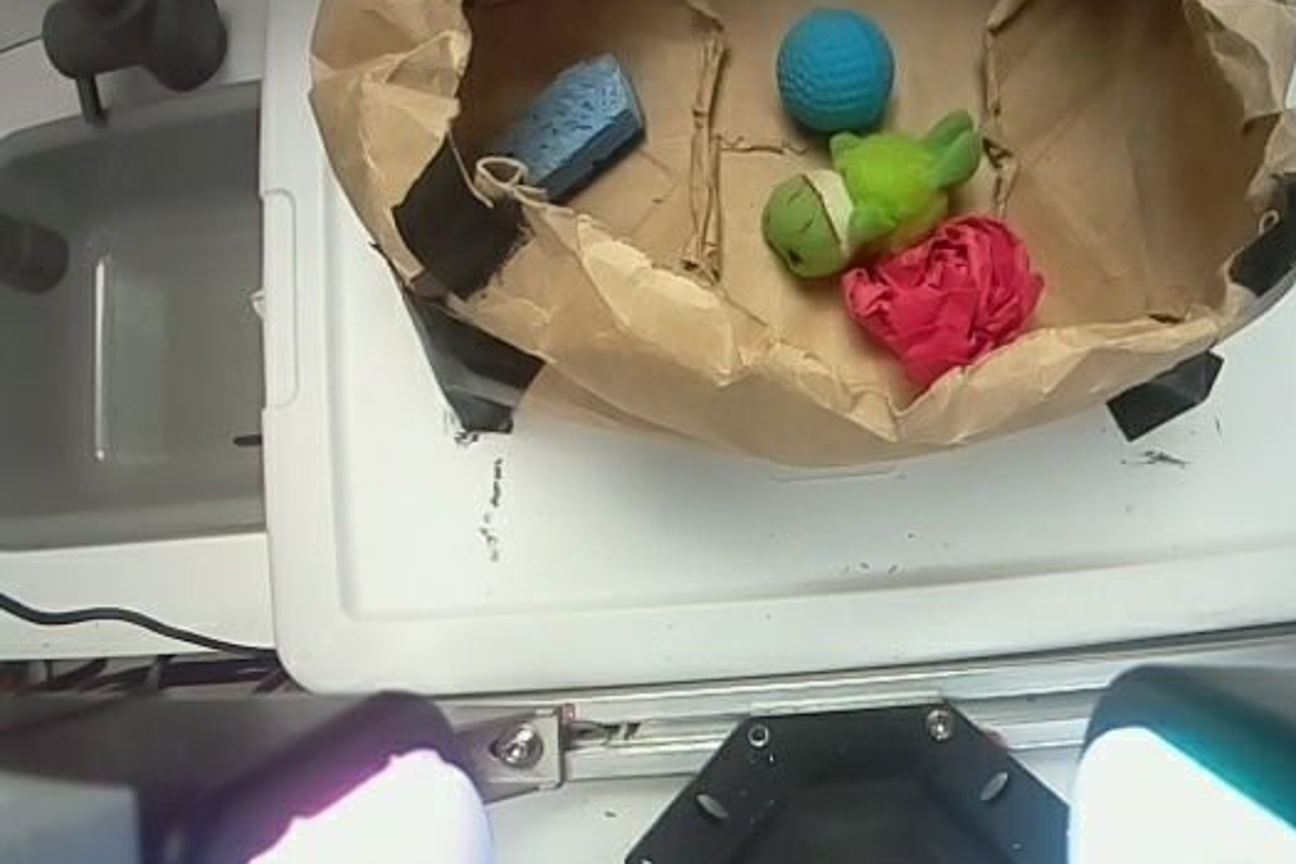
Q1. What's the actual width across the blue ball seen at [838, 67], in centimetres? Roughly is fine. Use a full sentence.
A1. The blue ball seen at [838, 67] measures 4 cm across.

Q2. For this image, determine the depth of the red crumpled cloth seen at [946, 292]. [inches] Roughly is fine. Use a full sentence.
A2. The estimated depth of the red crumpled cloth seen at [946, 292] from the camera is 10 in.

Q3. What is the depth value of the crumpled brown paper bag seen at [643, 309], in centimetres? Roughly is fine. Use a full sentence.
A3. The estimated depth of the crumpled brown paper bag seen at [643, 309] from the camera is 17 cm.

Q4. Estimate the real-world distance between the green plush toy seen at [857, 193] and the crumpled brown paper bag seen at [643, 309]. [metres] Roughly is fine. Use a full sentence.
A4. From the green plush toy seen at [857, 193] to the crumpled brown paper bag seen at [643, 309] it is 0.12 m.

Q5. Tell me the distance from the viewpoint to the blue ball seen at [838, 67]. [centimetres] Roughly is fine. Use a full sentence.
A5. In camera coordinates, the blue ball seen at [838, 67] has a depth of 26 cm.

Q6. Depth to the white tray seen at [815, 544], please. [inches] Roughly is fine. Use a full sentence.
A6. The white tray seen at [815, 544] appears at a camera distance of 11 in.

